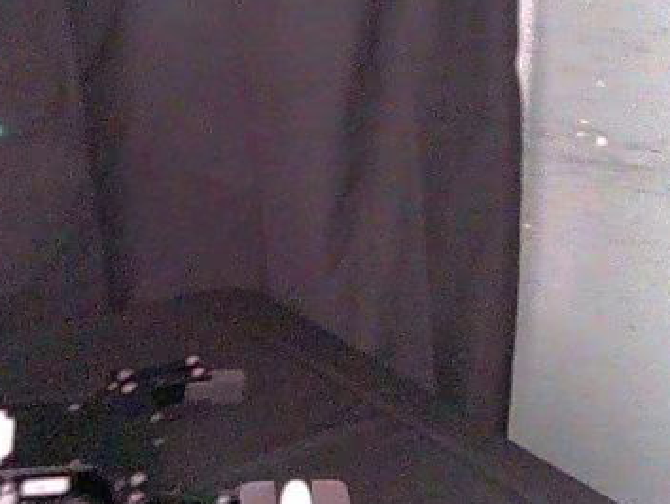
200 cm — is the surface at (379, 230) closer than that to the camera? Answer yes or no.

yes

Report the depth value at the surface at (485, 474). I need it in cm.

roughly 55.9 cm

Could you check if the surface at (547, 432) is closer to the camera than 200 cm? Answer yes or no.

yes

Is the distance from the camera to the surface at (246, 54) greater than the distance to the surface at (432, 370)? Answer yes or no.

no

The surface at (12, 52) — depth (cm)?

roughly 70.8 cm

